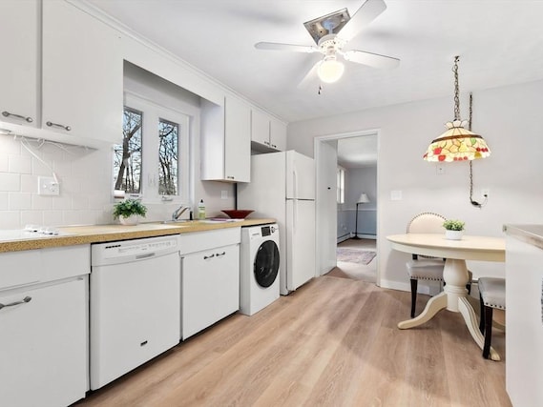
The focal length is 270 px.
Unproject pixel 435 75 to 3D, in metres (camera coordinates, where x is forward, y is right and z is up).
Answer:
(2.73, 1.60, 1.25)

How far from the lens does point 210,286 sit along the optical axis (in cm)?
216

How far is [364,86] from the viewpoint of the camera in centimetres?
293

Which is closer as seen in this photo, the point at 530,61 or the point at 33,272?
the point at 33,272

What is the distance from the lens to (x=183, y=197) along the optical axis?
109 inches

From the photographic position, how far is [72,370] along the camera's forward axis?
1.26m

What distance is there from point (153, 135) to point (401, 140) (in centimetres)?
288

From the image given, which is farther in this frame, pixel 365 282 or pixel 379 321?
pixel 365 282

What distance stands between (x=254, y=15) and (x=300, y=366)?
2319 mm

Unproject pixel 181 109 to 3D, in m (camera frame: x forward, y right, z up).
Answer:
(2.71, -0.92, 0.96)

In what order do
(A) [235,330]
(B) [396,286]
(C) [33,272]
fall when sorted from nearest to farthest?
(C) [33,272], (A) [235,330], (B) [396,286]

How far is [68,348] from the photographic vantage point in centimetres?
125

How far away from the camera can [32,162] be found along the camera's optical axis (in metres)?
1.59

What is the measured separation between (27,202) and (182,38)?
60.6 inches

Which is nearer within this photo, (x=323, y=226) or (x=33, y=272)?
(x=33, y=272)

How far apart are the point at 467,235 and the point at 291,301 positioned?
1936 millimetres

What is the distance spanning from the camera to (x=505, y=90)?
9.79 ft

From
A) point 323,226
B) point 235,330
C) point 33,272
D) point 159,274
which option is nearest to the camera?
point 33,272

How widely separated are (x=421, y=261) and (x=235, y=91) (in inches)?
102

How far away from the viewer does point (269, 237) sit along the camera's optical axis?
286 centimetres

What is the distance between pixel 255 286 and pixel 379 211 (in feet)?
6.39

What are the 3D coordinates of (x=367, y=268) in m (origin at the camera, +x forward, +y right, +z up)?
(4.53, 1.57, -1.07)

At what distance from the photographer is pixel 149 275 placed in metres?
1.63
